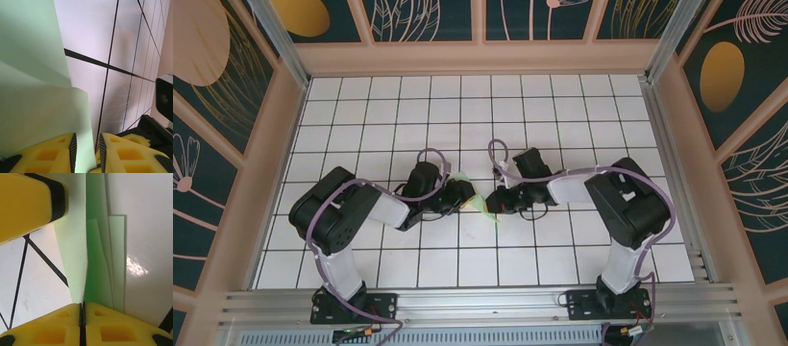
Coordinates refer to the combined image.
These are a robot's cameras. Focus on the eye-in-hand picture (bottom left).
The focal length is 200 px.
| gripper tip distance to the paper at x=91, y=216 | 4 cm |
